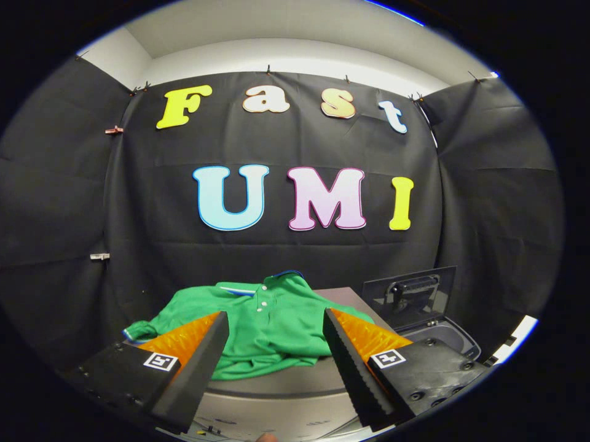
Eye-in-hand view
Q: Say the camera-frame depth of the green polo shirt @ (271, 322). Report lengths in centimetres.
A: 20.3
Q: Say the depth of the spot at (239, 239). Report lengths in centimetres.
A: 82.5
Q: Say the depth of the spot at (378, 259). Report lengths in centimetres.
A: 91.6
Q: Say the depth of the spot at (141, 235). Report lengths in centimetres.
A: 74.3
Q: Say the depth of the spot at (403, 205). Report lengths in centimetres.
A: 94.2
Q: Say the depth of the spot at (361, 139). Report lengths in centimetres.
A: 91.6
